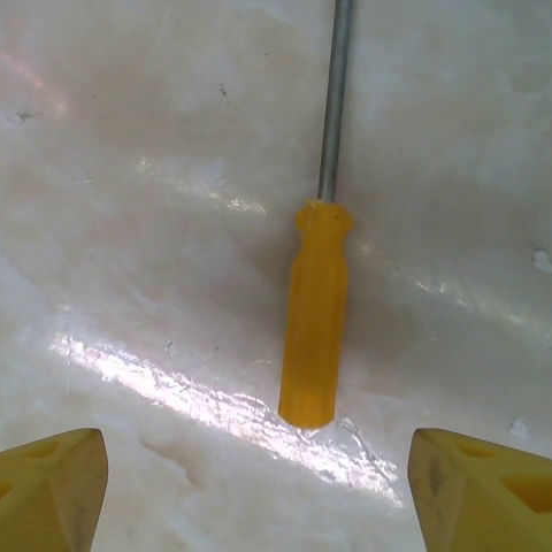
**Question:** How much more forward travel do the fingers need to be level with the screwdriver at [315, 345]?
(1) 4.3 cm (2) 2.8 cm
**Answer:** (1)

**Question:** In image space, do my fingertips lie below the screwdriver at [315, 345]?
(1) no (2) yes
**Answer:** (2)

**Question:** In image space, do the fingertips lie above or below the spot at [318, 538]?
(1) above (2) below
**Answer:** (1)

